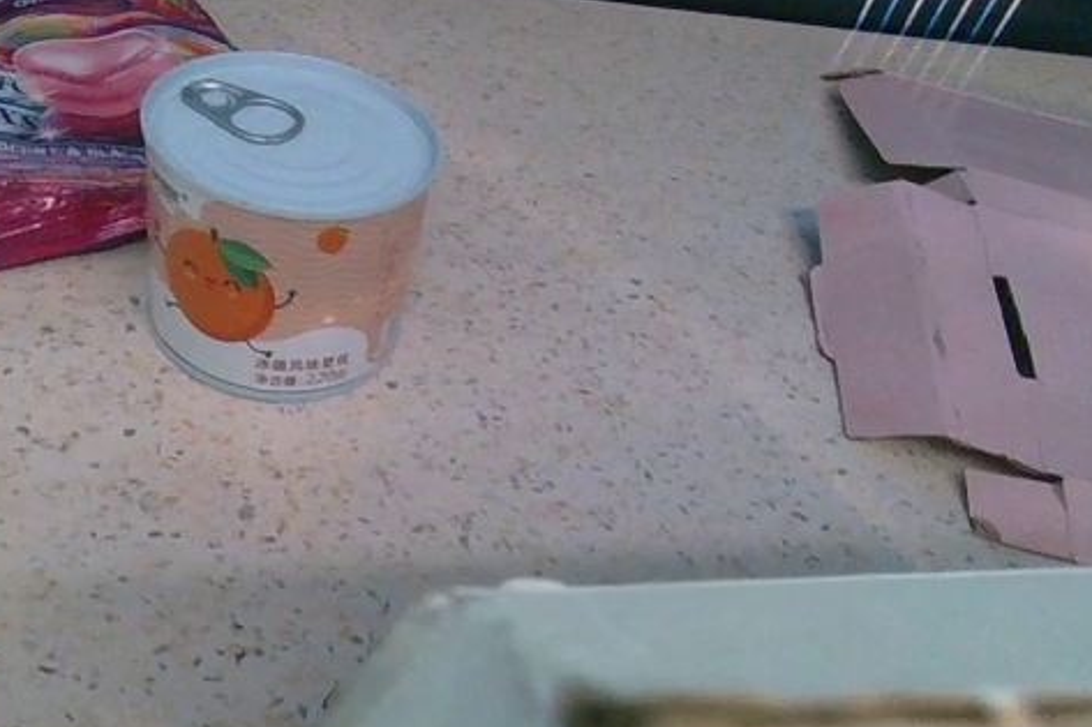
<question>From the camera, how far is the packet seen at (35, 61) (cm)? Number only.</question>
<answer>27.9</answer>
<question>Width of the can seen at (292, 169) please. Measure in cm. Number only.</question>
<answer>6.9</answer>
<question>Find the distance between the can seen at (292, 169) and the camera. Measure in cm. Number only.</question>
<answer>21.7</answer>
